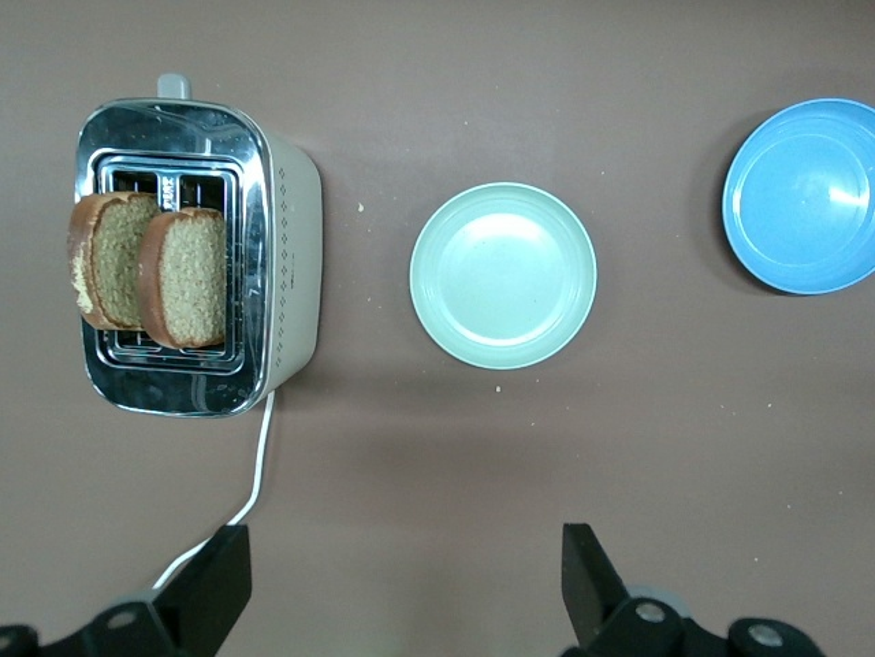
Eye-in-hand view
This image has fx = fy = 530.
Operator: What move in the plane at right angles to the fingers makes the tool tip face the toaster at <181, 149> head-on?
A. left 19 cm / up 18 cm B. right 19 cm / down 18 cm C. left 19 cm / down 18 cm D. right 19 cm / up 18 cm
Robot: A.
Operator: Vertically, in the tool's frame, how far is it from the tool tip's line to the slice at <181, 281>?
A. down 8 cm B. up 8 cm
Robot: B.
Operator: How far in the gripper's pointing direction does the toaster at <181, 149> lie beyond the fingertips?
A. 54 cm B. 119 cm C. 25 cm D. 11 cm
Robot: C.
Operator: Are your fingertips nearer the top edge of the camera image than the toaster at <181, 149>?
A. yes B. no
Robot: B.
